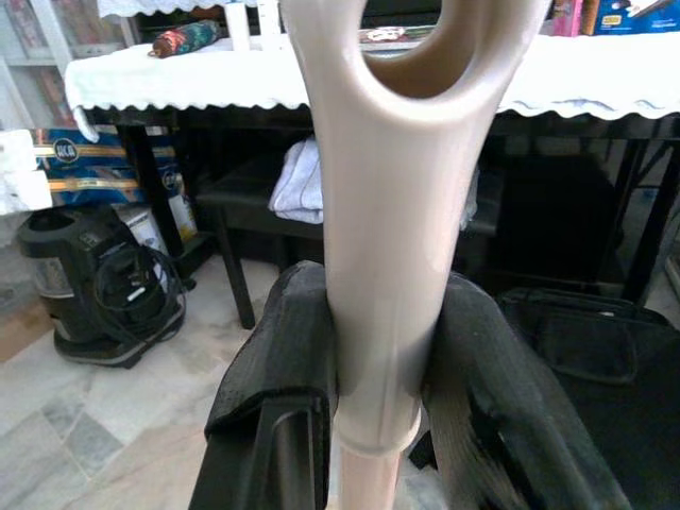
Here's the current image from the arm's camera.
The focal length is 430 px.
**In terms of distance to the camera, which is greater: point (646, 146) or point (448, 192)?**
Point (646, 146)

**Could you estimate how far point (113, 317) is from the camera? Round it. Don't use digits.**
One hundred four centimetres

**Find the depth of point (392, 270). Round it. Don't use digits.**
Seven centimetres

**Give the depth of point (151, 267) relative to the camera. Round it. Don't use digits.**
One hundred eleven centimetres

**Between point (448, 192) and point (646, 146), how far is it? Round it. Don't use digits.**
One hundred seven centimetres

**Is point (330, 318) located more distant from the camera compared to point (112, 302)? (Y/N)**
N

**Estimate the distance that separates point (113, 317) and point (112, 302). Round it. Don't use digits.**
Four centimetres

